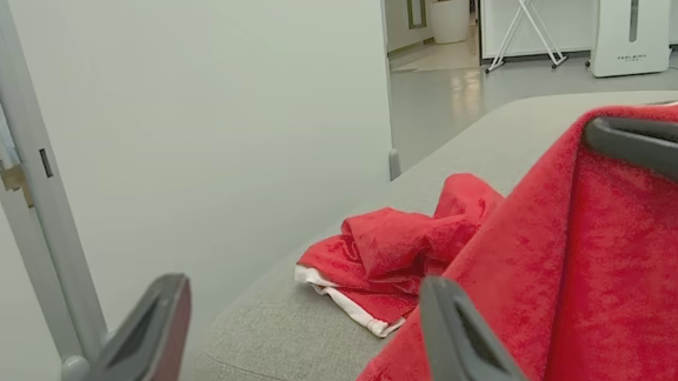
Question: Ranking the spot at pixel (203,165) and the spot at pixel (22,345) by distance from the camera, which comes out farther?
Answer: The spot at pixel (203,165)

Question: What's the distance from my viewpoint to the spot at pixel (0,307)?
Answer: About 59.6 centimeters

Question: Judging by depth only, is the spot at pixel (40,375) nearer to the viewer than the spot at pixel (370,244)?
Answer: No

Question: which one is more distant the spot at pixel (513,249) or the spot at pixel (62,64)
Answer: The spot at pixel (62,64)

